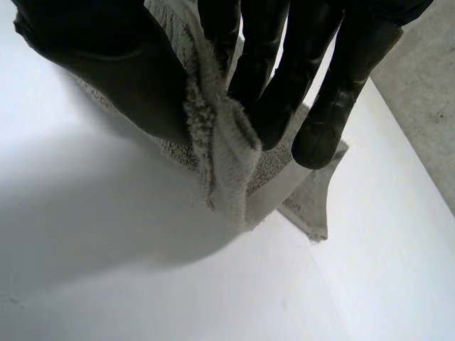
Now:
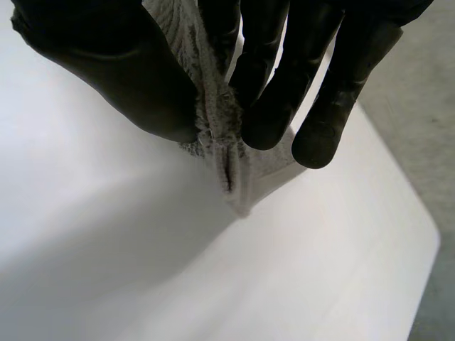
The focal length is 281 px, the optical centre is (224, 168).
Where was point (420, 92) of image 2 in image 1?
out of view
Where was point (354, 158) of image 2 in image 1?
[433, 228]
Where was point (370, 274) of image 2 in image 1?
out of view
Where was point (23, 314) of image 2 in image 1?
out of view
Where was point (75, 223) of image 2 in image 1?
[205, 299]
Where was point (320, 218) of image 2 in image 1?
[422, 300]
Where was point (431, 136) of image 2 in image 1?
out of view
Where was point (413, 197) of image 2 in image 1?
out of view
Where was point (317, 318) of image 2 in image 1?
out of view
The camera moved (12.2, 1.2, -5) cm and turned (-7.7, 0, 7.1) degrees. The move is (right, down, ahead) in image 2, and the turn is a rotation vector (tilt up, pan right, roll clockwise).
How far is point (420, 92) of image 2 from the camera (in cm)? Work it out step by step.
Same point in image 1: out of view, so can't triangulate
Depth: about 58.2 cm
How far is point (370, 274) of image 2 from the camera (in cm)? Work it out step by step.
Same point in image 1: out of view, so can't triangulate
Depth: about 43.4 cm
